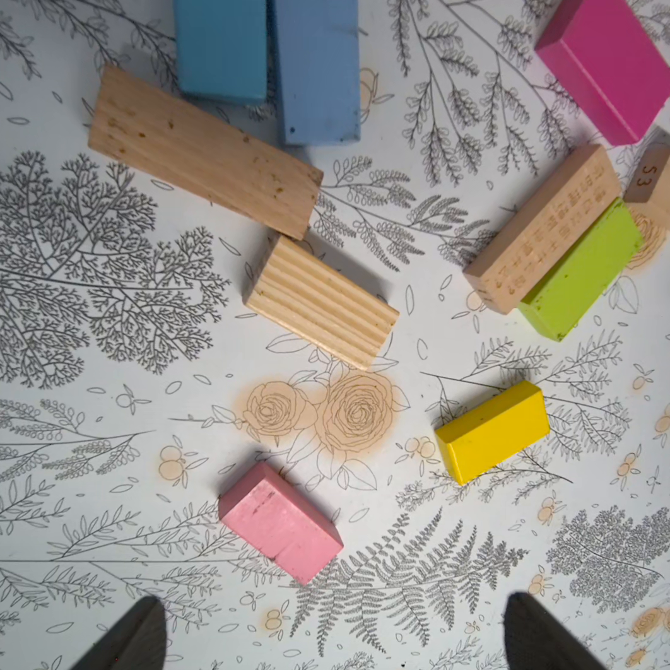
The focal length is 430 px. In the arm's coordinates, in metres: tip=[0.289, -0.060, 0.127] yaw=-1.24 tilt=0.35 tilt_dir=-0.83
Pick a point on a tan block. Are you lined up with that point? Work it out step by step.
Tan block: pixel (152, 131)
Where the gripper would land: (253, 410)
Error right in the image ≈ -0.028 m
Error up in the image ≈ 0.103 m
Image right, in the arm's axes = (cos(yaw), sin(yaw)) = (cos(-1.24), sin(-1.24)) = (0.325, -0.946)
Image up, in the arm's axes = (-sin(yaw), cos(yaw)) = (0.946, 0.325)
Move = error right × image right + error up × image up = -0.028 × (0.325, -0.946) + 0.103 × (0.946, 0.325) = (0.088, 0.060) m
New position = tip + move = (0.289, -0.060) + (0.088, 0.060) = (0.377, 0.000) m
Distance to move = √(0.088² + 0.060²) = 0.107 m
Lined up (within 0.02 m)? 0.107 ≥ 0.02, so no
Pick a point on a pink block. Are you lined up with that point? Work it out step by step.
Pink block: pixel (598, 52)
Where the gripper would land: (253, 410)
Error right in the image ≈ 0.142 m
Error up in the image ≈ 0.135 m
Image right, in the arm's axes = (cos(yaw), sin(yaw)) = (cos(-1.24), sin(-1.24)) = (0.325, -0.946)
Image up, in the arm's axes = (-sin(yaw), cos(yaw)) = (0.946, 0.325)
Move = error right × image right + error up × image up = 0.142 × (0.325, -0.946) + 0.135 × (0.946, 0.325) = (0.174, -0.090) m
New position = tip + move = (0.289, -0.060) + (0.174, -0.090) = (0.463, -0.150) m
Distance to move = √(0.174² + (-0.090)²) = 0.196 m
Lined up (within 0.02 m)? 0.196 ≥ 0.02, so no
